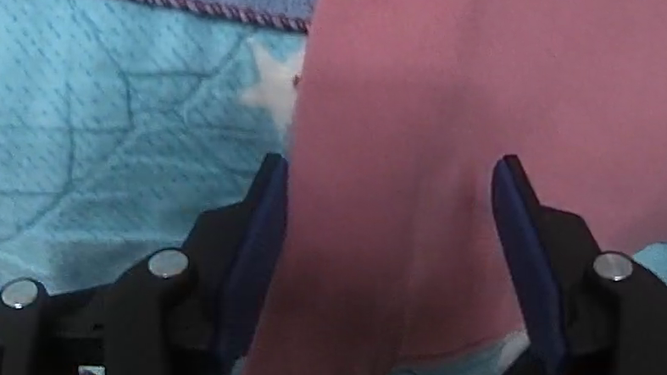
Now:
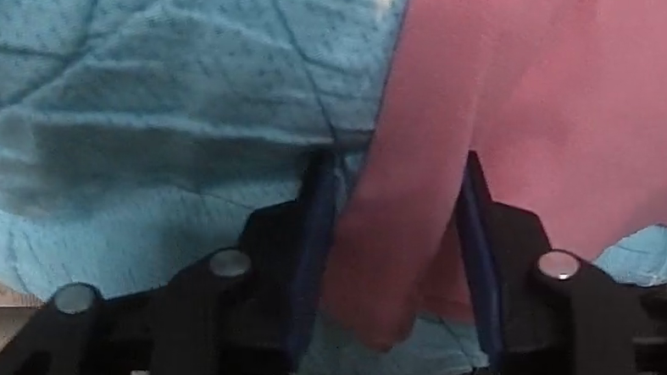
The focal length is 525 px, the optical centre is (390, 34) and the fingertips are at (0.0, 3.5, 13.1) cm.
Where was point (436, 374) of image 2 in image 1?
out of view
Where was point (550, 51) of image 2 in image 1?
[452, 133]
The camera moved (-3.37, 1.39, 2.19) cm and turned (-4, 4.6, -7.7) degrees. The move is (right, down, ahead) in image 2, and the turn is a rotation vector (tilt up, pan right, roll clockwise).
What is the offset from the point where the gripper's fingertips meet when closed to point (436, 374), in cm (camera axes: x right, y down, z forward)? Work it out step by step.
Match in image 1: out of view, so can't triangulate
Depth: about 13.2 cm
Right of the camera: about 1.4 cm
Down from the camera: about 10.2 cm
From the fingertips = (right, down, depth) - fingertips = (1.4, 10.2, 13.2) - (0.0, 3.5, 13.1) = (1.4, 6.7, 0.1) cm
If I closed now, would that point be between the fingertips? no
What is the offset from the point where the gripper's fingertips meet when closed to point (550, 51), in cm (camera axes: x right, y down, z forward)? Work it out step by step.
Match in image 1: (452, 133)
Lens distortion: small
With the camera's turn undone = (452, 133) rotated by (4, -4.6, 7.7) degrees = (398, 100)
Disparity in x = 398 - 550 = -152 px
Pixels from centre = 398 - 390 = 8 px
Depth = (focal length * move right - pixels from centre * move ahead) / disparity = (525 * (-3.37) - 8 * 2.19) / (-152) = (-1769.25 - 17.52) / (-152) = -1786.77 / (-152) = 11.8 cm
Right of the camera = (x - centre x) * depth / focal length = (550 - 390) * 11.8 / 525 = 3.6 cm
Down from the camera = (y - centre y) * depth / focal length = (51 - 34) * 11.8 / 525 = 0.4 cm
From the fingertips = (right, down, depth) - fingertips = (3.6, 0.4, 11.8) - (0.0, 3.5, 13.1) = (3.6, -3.1, -1.3) cm
If I closed now, would that point be between the fingertips? no
